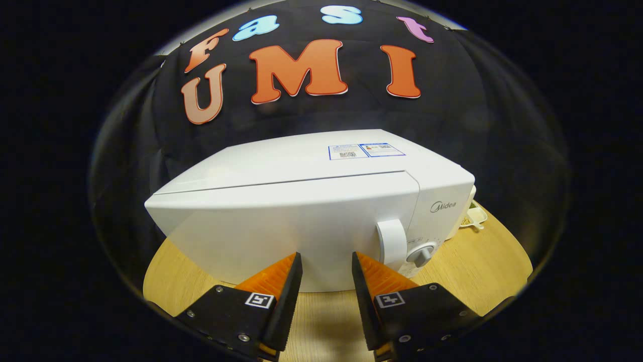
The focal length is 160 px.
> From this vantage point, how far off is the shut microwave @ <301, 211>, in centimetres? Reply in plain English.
The depth is 11.7 centimeters.
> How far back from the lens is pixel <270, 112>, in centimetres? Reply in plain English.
About 51.6 centimeters from the camera.
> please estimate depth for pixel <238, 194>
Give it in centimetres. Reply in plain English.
Maybe 12.3 centimeters.
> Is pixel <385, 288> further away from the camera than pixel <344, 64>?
No
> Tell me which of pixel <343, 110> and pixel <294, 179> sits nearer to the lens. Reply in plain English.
Looks like pixel <294, 179>.
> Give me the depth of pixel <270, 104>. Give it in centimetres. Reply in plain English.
49.9 centimeters from the camera.
